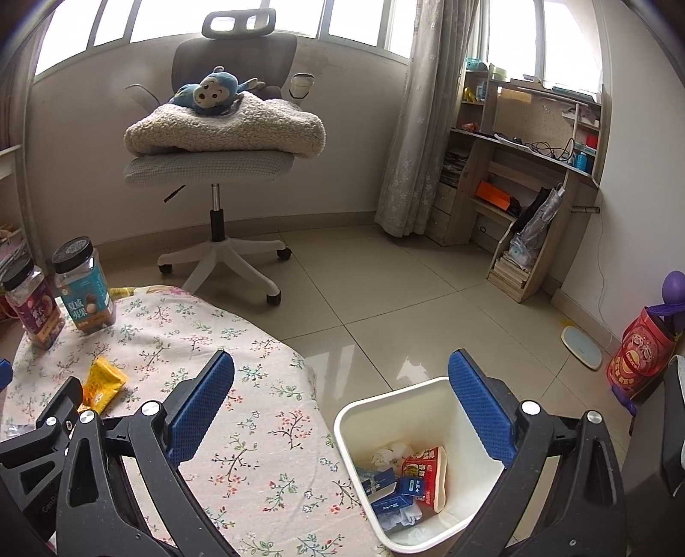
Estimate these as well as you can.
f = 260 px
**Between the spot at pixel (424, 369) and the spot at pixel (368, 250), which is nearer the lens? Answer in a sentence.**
The spot at pixel (424, 369) is closer to the camera.

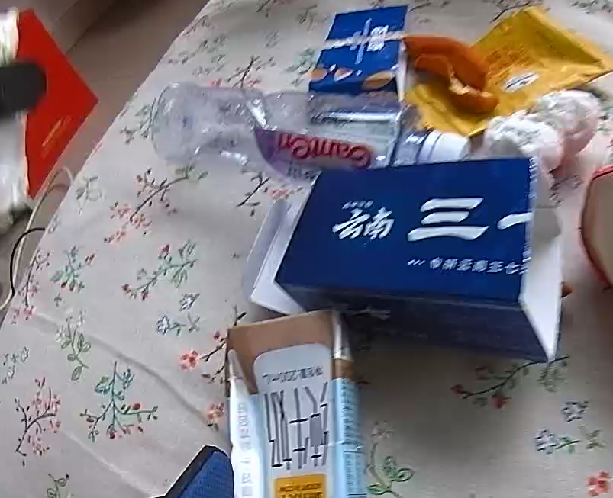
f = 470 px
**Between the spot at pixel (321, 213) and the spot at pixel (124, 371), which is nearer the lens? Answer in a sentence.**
The spot at pixel (321, 213) is closer to the camera.

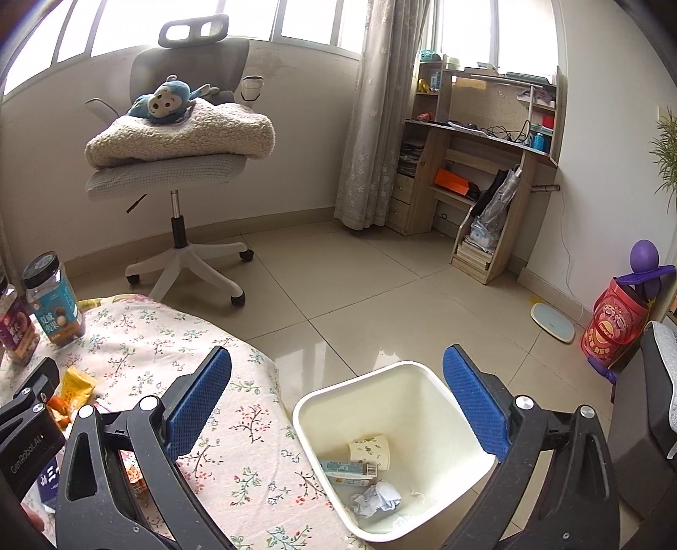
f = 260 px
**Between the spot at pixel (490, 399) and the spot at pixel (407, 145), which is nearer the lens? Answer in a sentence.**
The spot at pixel (490, 399) is closer to the camera.

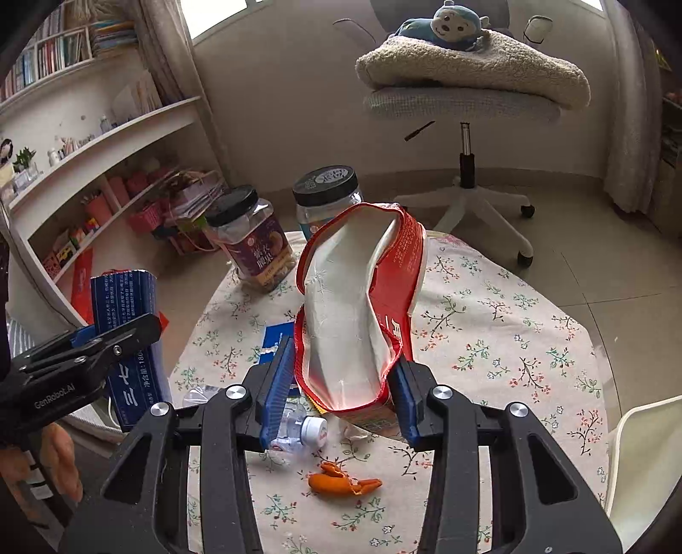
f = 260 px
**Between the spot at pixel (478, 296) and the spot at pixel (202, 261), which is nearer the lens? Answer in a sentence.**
The spot at pixel (478, 296) is closer to the camera.

